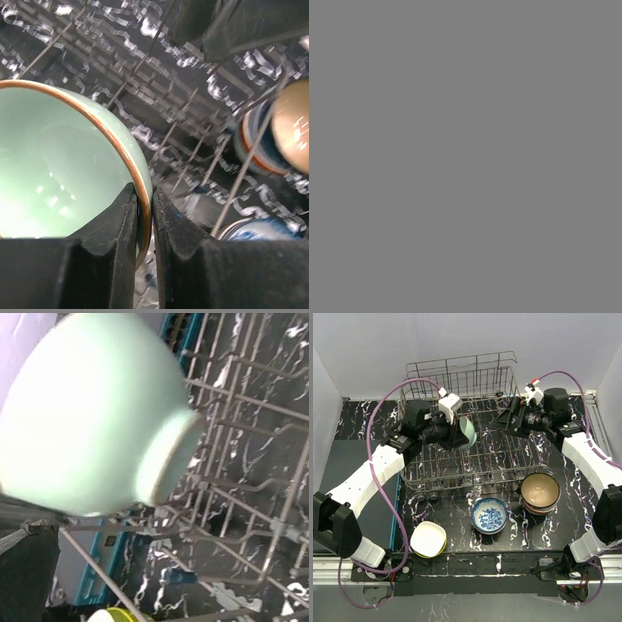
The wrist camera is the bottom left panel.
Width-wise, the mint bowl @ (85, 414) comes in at 8.5 cm.
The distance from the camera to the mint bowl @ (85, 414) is 19.4 cm.
